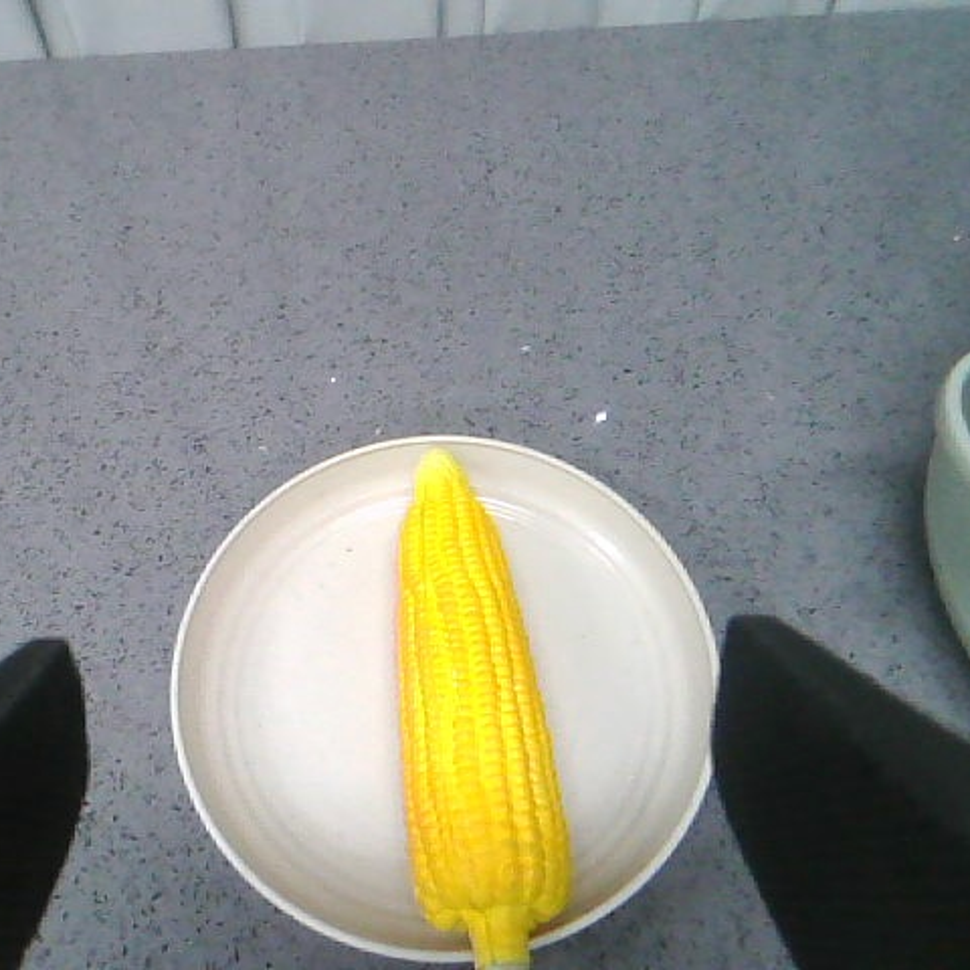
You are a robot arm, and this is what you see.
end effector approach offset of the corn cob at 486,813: 14 cm.
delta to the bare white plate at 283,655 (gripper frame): 4 cm left, 14 cm down, 23 cm forward.
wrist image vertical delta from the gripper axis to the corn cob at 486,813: 14 cm down.
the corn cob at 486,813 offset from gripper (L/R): 3 cm right.
